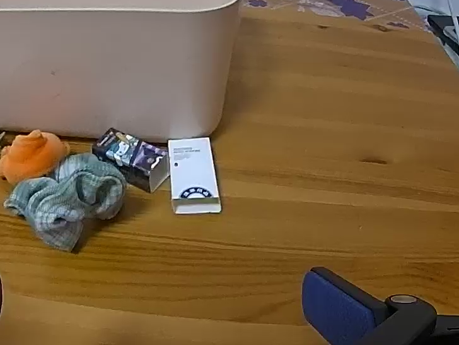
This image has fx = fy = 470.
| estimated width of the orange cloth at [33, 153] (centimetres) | 3.1 |
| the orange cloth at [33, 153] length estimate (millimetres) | 45 |
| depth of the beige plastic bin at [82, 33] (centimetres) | 28.7 |
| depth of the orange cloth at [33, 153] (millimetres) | 298 |
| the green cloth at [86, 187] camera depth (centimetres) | 26.5 |
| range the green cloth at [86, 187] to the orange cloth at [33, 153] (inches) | 2.2 |
